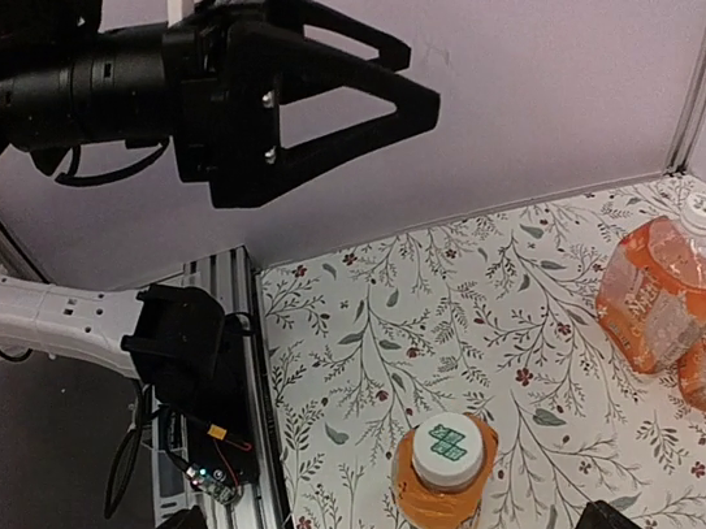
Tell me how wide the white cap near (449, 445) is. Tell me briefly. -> Side to side, the width of the white cap near (449, 445) is about 2.9 centimeters.
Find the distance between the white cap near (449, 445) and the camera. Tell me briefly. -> In camera coordinates, the white cap near (449, 445) has a depth of 17.5 centimeters.
